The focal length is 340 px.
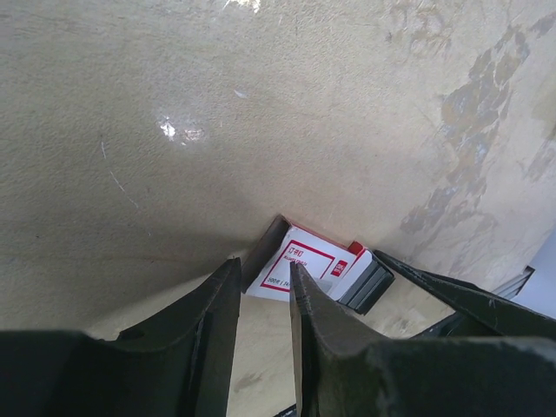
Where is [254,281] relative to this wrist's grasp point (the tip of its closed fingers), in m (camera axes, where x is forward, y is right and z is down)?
(0.014, -0.006, 0.009)

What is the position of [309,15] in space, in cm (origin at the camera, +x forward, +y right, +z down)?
(11.5, 0.9, -6.7)

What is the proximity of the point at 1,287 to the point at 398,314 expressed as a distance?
1.055 ft

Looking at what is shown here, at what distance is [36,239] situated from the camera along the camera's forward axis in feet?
0.325

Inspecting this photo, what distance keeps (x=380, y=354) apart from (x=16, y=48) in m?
0.097

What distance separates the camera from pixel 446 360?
32 mm

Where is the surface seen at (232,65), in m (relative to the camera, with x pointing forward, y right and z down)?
(0.108, -0.016, -0.047)

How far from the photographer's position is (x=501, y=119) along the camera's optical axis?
252mm

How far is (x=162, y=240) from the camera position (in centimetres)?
12.6

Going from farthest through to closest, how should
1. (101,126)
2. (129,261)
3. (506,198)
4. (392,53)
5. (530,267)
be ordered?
(530,267), (506,198), (392,53), (129,261), (101,126)

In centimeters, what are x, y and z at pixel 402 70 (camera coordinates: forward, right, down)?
(15.8, 5.6, -6.6)

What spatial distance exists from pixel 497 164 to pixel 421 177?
0.396ft

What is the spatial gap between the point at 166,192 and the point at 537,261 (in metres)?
0.838

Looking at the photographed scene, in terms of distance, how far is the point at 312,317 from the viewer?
84 mm

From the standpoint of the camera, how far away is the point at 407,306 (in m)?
0.345

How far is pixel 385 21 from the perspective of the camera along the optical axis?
137 millimetres

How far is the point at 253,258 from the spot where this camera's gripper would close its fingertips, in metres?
0.014

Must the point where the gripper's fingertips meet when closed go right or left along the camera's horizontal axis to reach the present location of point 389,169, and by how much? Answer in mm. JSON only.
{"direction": "right", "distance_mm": 69}

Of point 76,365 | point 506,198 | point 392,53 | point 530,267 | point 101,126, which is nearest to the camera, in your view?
point 76,365

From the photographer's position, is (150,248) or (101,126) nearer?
(101,126)

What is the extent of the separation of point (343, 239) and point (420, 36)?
0.112 meters

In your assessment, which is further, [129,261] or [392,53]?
[392,53]

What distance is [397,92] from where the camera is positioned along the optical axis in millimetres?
164

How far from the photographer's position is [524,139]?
0.302 metres

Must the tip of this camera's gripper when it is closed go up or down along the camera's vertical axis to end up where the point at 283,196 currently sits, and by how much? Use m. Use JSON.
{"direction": "up", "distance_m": 0.031}

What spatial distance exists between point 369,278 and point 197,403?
0.174 metres

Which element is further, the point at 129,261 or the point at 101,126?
the point at 129,261
